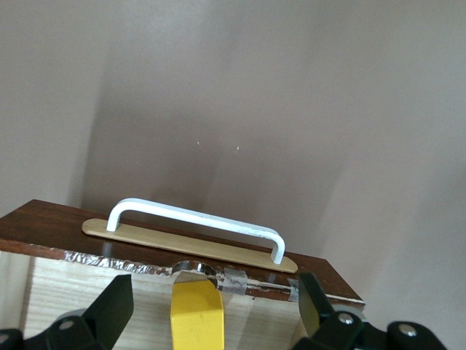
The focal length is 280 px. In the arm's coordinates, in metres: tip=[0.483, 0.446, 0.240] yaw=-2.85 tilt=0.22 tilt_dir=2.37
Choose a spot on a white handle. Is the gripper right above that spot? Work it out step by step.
White handle: at (136, 204)
Spot straight below the gripper: (206, 167)
Gap right in the picture: about -0.062 m
Gap up in the picture: about 0.011 m (measured parallel to the ground, though from here the point appears below the landing spot)
Picture right, in the arm's axes = (cos(yaw), sin(yaw)) = (cos(-2.85), sin(-2.85)) = (-0.958, -0.287)
Picture up, in the arm's axes = (-sin(yaw), cos(yaw)) = (0.287, -0.958)
Move = gap right * picture right + gap up * picture up = -0.062 * (-0.958, -0.287) + 0.011 * (0.287, -0.958) = (0.063, 0.007) m
Goal = tip + move = (0.483, 0.446) + (0.063, 0.007) = (0.546, 0.453) m
Distance to move = sqrt(0.063^2 + 0.007^2) = 0.063 m
Lined up (within 0.02 m)? 0.063 >= 0.02, so no
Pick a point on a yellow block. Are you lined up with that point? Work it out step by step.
Yellow block: at (196, 313)
Spot straight below the gripper: (206, 167)
Gap right in the picture: about -0.017 m
Gap up in the picture: about -0.090 m
Picture right, in the arm's axes = (cos(yaw), sin(yaw)) = (cos(-2.85), sin(-2.85)) = (-0.958, -0.287)
Picture up, in the arm's axes = (-sin(yaw), cos(yaw)) = (0.287, -0.958)
Move = gap right * picture right + gap up * picture up = -0.017 * (-0.958, -0.287) + (-0.090) * (0.287, -0.958) = (-0.010, 0.091) m
Goal = tip + move = (0.483, 0.446) + (-0.010, 0.091) = (0.473, 0.537) m
Distance to move = sqrt((-0.010)^2 + 0.091^2) = 0.092 m
Lined up (within 0.02 m)? 0.092 >= 0.02, so no
